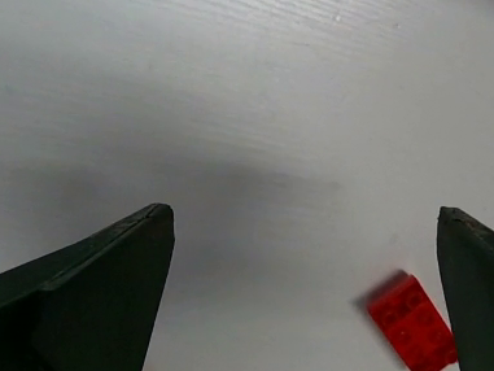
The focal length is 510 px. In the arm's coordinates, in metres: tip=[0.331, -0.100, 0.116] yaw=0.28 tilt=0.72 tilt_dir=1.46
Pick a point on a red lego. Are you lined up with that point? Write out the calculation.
Red lego: pixel (406, 317)
Spot straight below the gripper: (243, 150)
Error right in the picture: about 0.082 m
Error up in the picture: about -0.094 m
Picture right, in the arm's axes = (cos(yaw), sin(yaw)) = (cos(0.28), sin(0.28)) = (0.961, 0.276)
Picture up, in the arm's axes = (-sin(yaw), cos(yaw)) = (-0.276, 0.961)
Move = error right * picture right + error up * picture up = 0.082 * (0.961, 0.276) + (-0.094) * (-0.276, 0.961) = (0.105, -0.068) m
Target = tip + move = (0.331, -0.100) + (0.105, -0.068) = (0.436, -0.168) m
Distance to move = sqrt(0.105^2 + (-0.068)^2) = 0.125 m
Lined up (within 0.02 m)? 0.125 >= 0.02, so no
